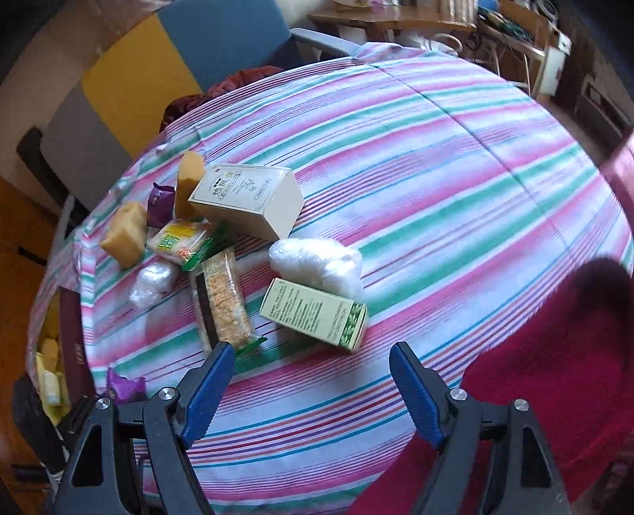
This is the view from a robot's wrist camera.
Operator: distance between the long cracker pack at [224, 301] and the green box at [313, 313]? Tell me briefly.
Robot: Roughly 0.08 m.
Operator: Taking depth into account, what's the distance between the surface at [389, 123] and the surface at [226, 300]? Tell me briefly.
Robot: Estimated: 0.27 m.
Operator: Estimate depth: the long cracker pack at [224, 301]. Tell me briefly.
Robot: 0.19 m or so.
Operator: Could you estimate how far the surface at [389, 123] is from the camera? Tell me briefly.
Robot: Roughly 0.25 m.
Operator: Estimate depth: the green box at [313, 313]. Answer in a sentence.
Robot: The camera is 0.16 m from the green box at [313, 313].
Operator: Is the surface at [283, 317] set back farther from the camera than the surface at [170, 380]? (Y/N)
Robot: N
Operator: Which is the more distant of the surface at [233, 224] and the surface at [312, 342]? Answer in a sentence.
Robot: The surface at [233, 224] sits farther back.
